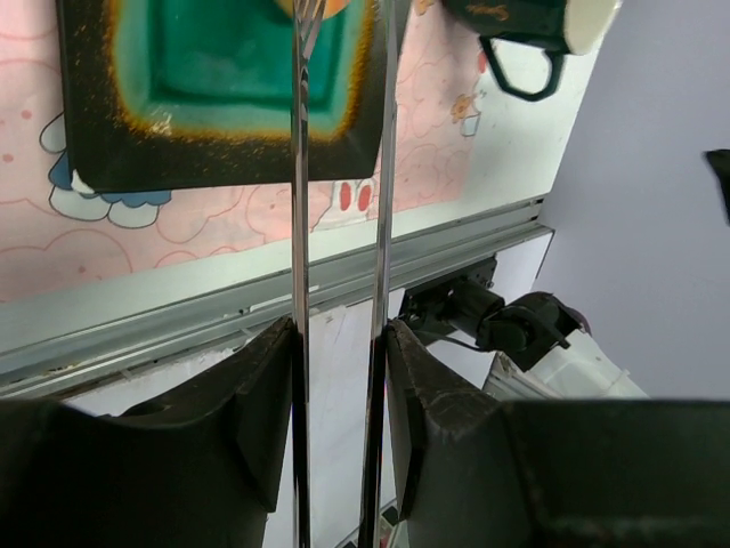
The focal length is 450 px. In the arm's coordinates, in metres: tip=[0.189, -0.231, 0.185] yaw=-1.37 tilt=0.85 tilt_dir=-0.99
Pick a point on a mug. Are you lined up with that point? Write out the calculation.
Mug: pixel (564, 27)
Going straight down, the gripper lands at: (125, 190)
Error right in the picture ≈ 0.249 m
Error up in the picture ≈ 0.069 m
Picture right, in the arm's axes = (cos(yaw), sin(yaw)) = (cos(-1.37), sin(-1.37)) = (0.199, -0.980)
Picture up, in the arm's axes = (-sin(yaw), cos(yaw)) = (0.980, 0.199)
Move = error right · picture right + error up · picture up = 0.249 · (0.199, -0.980) + 0.069 · (0.980, 0.199) = (0.117, -0.230) m
New position = tip + move = (0.189, -0.231) + (0.117, -0.230) = (0.306, -0.461) m
Length of the move = √(0.117² + (-0.230)²) = 0.258 m
Lined up (within 0.02 m)? 0.258 ≥ 0.02, so no
